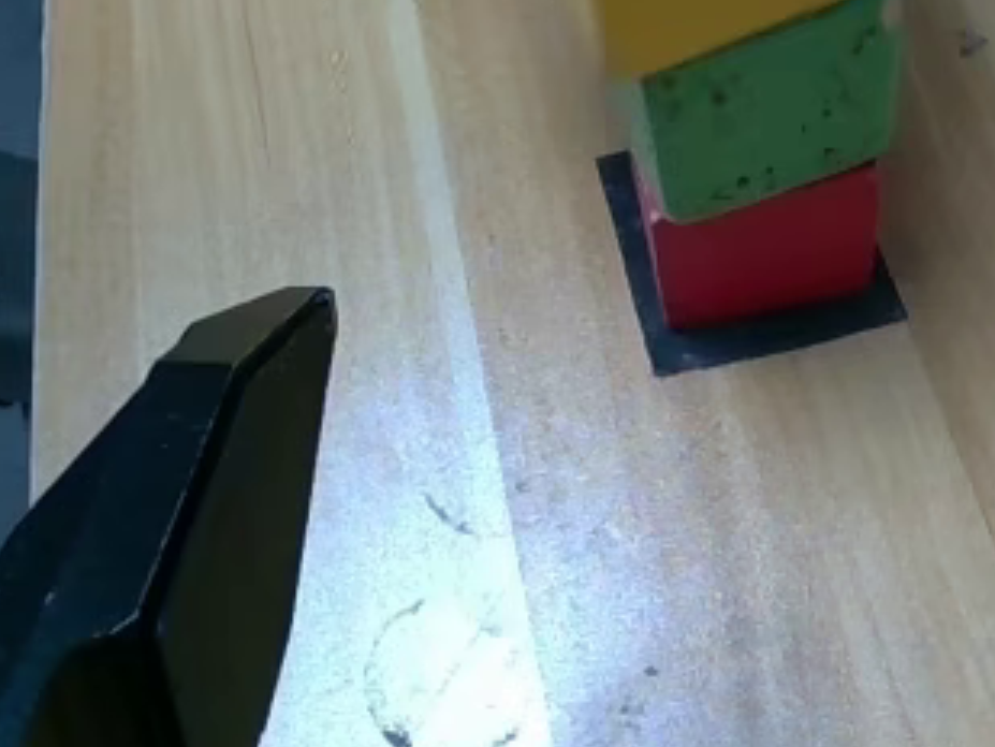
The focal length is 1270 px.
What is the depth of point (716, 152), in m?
0.200
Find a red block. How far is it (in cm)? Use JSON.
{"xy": [803, 246], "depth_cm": 23.0}
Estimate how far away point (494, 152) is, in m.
0.277
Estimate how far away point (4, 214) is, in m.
0.474
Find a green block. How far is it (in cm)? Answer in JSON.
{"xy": [787, 107], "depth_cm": 19.6}
